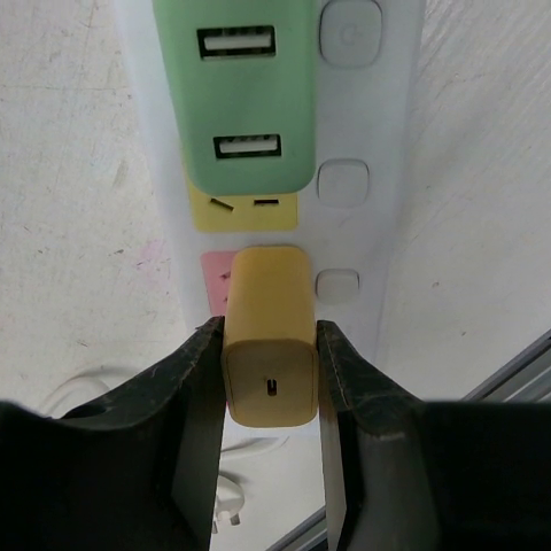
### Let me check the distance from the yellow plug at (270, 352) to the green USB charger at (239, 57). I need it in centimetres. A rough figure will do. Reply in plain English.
It comes to 8 cm.

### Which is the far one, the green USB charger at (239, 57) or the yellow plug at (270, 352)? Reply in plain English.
The yellow plug, by depth.

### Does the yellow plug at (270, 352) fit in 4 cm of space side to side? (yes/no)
Yes

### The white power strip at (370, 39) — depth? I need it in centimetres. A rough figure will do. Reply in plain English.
The depth is 11 cm.

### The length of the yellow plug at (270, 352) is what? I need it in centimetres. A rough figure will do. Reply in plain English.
Estimated 6 cm.

